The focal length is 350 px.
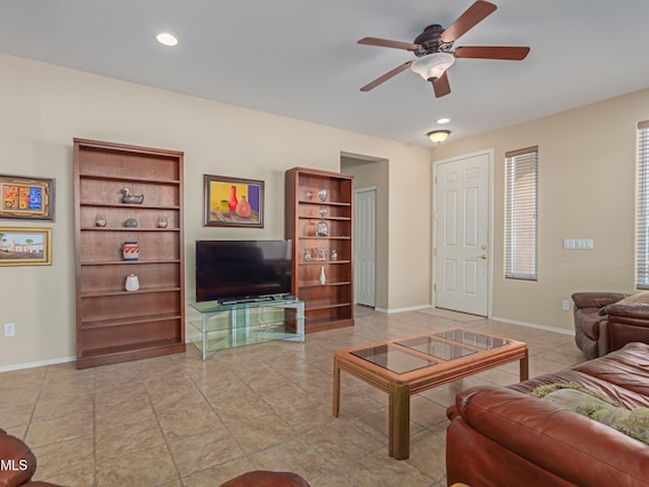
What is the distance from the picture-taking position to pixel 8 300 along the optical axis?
3.03m

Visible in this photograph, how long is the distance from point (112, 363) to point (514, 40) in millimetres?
4593

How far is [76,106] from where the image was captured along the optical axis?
10.9 ft

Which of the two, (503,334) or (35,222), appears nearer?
(35,222)

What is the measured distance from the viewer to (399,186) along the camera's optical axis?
595 cm

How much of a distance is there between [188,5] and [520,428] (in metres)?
3.05

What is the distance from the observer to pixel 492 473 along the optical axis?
120 cm

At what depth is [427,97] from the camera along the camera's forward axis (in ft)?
13.3

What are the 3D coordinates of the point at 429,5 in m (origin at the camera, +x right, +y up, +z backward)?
(0.73, 1.67, -2.46)

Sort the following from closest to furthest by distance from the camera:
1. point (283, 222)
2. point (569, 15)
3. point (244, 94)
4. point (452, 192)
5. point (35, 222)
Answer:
point (569, 15) → point (35, 222) → point (244, 94) → point (283, 222) → point (452, 192)

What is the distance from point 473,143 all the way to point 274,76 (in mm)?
3587

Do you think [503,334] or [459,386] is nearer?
[459,386]

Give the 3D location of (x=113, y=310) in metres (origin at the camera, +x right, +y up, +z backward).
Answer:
(-2.19, -0.70, -3.50)

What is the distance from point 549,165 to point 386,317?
10.2 feet

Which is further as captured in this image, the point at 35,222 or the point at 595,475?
the point at 35,222

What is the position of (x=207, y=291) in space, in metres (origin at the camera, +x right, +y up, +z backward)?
(-1.28, -0.52, -3.72)

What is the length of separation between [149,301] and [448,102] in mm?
4136

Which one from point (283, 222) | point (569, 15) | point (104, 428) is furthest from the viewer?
point (283, 222)

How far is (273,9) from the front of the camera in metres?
2.48

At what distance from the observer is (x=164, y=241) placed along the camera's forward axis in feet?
12.4

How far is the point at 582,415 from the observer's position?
113cm

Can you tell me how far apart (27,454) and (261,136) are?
406 centimetres

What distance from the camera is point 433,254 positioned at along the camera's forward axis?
6.24 metres
